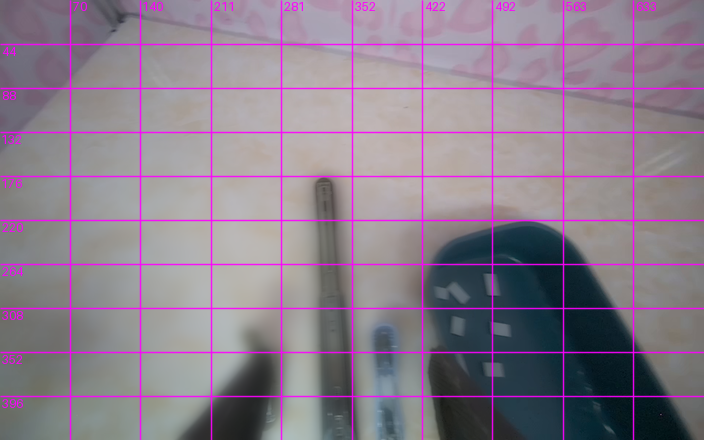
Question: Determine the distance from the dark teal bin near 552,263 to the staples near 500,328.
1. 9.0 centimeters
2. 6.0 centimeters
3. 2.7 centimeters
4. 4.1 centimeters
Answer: 1

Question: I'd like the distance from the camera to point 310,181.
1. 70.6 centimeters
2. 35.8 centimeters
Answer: 2

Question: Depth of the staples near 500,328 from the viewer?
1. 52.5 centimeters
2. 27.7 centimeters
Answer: 2

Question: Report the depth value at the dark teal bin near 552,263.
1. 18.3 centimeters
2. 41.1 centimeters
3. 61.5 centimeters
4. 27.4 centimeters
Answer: 4

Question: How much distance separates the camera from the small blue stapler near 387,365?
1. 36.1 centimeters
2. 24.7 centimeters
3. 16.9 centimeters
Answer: 2

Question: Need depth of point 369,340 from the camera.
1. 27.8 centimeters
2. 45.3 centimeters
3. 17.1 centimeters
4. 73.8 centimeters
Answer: 1

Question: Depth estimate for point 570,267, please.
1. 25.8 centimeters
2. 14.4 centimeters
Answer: 1

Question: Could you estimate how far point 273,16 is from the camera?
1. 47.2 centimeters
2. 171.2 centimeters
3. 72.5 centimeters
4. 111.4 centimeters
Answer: 1

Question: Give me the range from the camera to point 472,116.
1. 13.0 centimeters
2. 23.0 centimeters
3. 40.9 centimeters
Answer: 3

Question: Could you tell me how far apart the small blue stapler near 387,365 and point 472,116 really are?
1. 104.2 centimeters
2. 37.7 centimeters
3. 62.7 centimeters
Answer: 2

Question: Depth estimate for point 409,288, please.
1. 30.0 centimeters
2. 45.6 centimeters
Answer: 1

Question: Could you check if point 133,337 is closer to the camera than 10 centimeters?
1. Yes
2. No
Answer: 2

